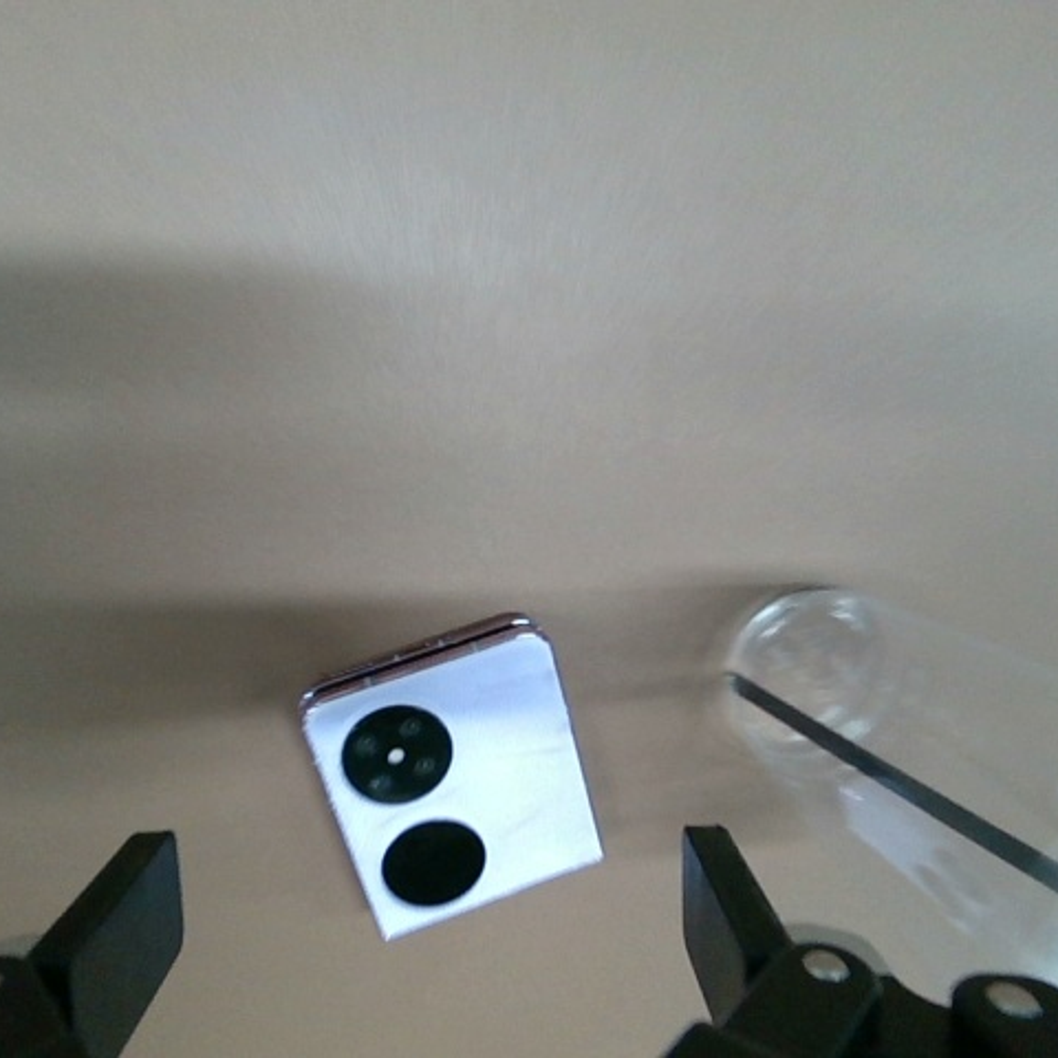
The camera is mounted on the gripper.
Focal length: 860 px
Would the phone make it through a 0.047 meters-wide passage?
Nope
